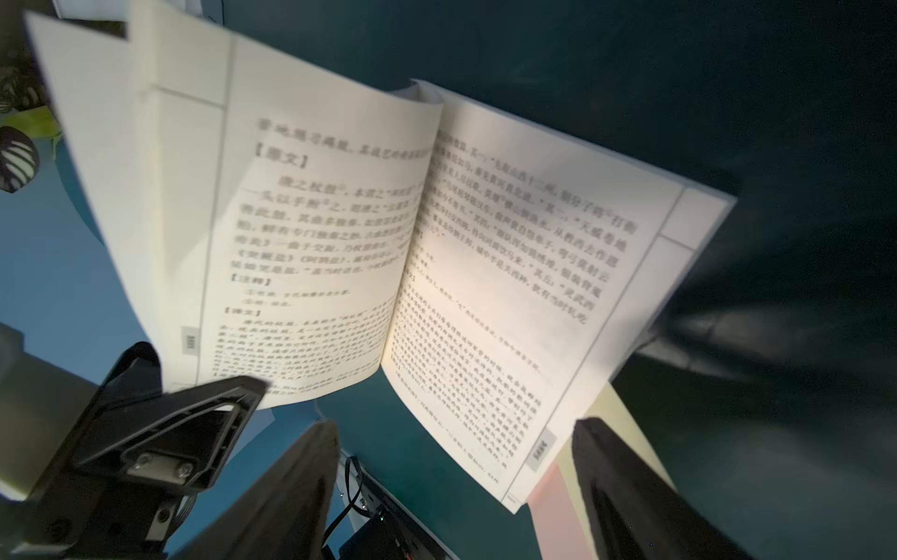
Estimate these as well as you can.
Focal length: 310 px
Operator check: the printed page at column 562, row 236 left or right of TCP? right
Ignoring left-right and up-down, how far ahead of the fingers along the approach axis is the printed page at column 562, row 236 in cm? Just the number. 4.6
vertical gripper-frame offset to the printed page at column 562, row 236 in cm? up 4.7
